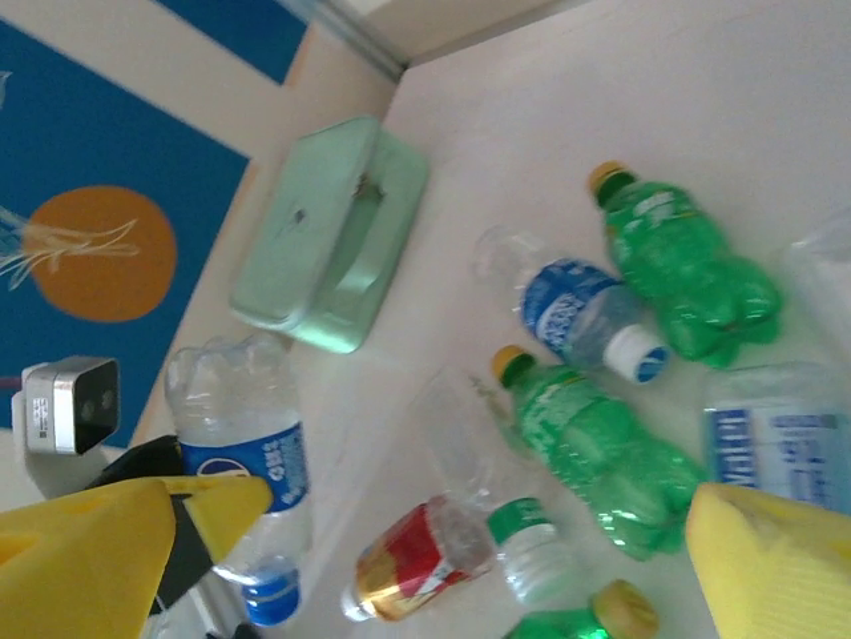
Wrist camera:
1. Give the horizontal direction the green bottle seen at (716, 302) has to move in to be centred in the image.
Left
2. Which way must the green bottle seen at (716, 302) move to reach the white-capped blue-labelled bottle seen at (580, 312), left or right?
Left
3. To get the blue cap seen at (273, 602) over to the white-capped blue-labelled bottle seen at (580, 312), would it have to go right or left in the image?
Right
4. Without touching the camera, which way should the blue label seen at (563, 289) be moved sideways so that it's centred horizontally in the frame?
Left
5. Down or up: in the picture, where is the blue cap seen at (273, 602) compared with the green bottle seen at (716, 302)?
Down
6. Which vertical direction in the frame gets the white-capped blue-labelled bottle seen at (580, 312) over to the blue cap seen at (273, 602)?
Down
